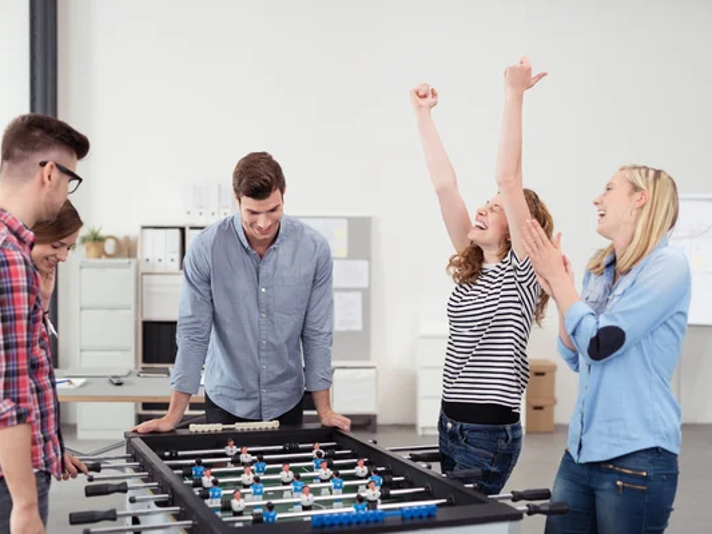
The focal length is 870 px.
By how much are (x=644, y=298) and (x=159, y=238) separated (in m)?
5.17

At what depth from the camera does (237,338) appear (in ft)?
10.1

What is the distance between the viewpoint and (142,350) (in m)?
6.82

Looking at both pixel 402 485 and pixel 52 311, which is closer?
pixel 402 485

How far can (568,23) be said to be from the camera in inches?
286

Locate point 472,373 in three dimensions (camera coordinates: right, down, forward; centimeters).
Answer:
(35, 32, 263)

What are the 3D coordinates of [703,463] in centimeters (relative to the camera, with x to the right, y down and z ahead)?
(237, 134, 592)

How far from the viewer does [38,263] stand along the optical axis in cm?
289

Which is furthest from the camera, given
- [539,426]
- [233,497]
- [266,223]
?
[539,426]

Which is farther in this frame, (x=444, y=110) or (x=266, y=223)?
(x=444, y=110)

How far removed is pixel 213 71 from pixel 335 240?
1.72 m

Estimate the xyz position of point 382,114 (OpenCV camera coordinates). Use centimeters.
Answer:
(22, -127, 721)

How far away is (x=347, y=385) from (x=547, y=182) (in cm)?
239

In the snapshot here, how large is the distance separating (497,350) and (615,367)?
45 centimetres

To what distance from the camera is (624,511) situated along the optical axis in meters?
2.17

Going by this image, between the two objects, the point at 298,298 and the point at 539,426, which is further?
the point at 539,426

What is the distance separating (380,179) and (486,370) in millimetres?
4725

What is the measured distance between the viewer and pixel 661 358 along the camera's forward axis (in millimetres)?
2217

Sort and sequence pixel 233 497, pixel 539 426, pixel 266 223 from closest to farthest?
pixel 233 497 < pixel 266 223 < pixel 539 426

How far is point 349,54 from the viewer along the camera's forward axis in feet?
23.6

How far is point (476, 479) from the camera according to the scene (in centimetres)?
245

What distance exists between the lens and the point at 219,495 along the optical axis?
6.96ft

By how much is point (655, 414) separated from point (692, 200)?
489cm
